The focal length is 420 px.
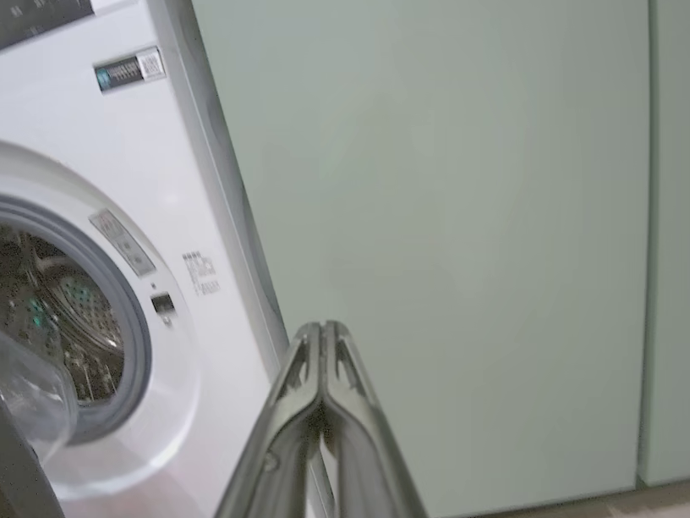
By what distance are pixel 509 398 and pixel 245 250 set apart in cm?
37.2

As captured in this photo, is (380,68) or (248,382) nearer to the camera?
(380,68)

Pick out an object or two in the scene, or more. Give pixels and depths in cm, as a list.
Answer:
- pale green cabinet (456, 218): 45.6 cm

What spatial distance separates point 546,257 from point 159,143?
427 millimetres

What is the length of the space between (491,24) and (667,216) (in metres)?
0.276

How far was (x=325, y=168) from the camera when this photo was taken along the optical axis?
0.437 meters

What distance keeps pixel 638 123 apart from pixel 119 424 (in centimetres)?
70.5

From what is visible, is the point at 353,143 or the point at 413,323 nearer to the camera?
the point at 353,143

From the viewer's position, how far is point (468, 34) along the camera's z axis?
41.0 cm

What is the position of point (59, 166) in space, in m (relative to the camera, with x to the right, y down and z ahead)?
(-0.298, -0.097, 0.422)

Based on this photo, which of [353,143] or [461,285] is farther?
[461,285]

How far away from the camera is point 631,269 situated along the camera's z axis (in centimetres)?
47.8

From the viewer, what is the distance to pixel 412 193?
1.467 feet

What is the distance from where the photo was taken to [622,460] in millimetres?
548

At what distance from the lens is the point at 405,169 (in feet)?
1.445

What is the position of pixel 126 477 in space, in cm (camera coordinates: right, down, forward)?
(-31.0, 30.9, 53.7)

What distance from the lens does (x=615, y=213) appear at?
46.0 centimetres

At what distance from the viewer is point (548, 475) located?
1.808ft
